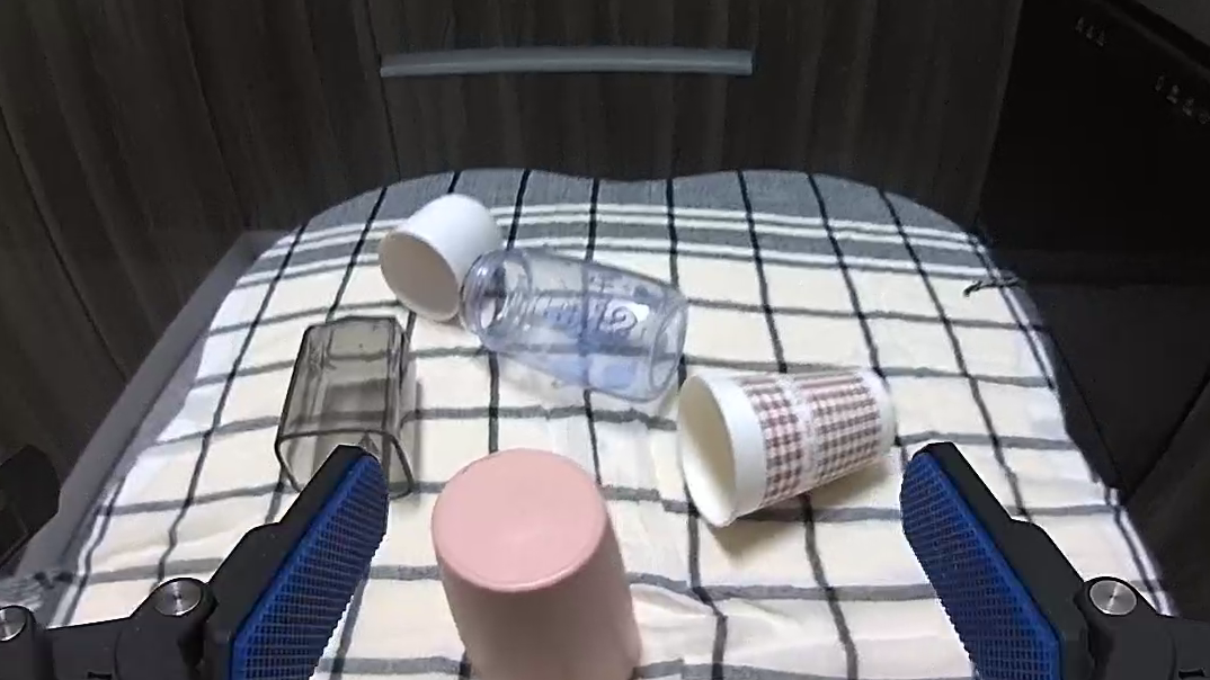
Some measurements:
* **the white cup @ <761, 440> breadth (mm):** 57
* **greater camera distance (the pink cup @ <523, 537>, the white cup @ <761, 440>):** white cup
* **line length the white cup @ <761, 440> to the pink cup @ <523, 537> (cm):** 13
